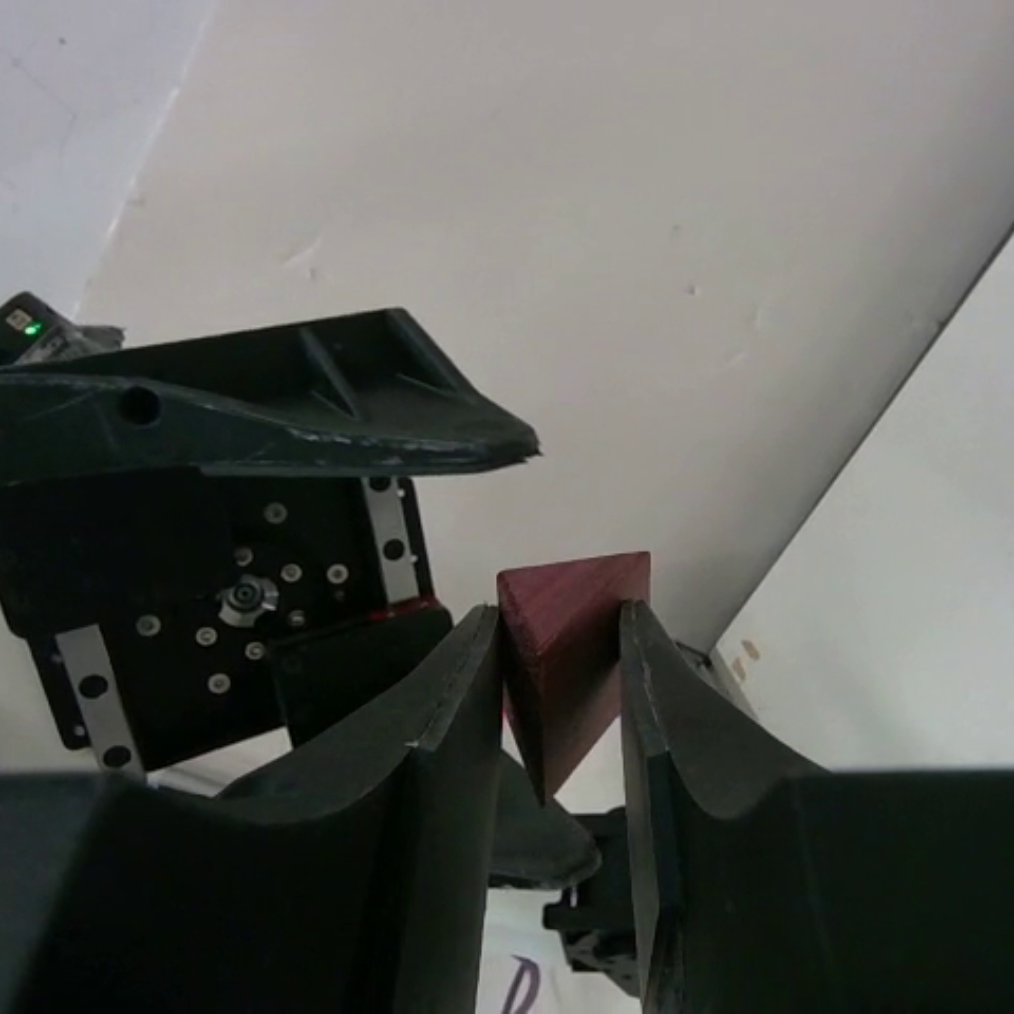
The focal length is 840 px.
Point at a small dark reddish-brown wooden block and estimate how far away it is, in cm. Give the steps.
Pixel: (558, 607)
Opposite edges: (572, 562), (589, 751)
Apparent span = sqrt((589 - 572)^2 + (751 - 562)^2) = 190 px
Real span ≈ 3.4 cm
Distance = focal length * real span / apparent span = 840 * 3.4 / 190 = 15.0 cm
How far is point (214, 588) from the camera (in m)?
0.209
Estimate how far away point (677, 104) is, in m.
0.611
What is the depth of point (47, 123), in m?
0.526
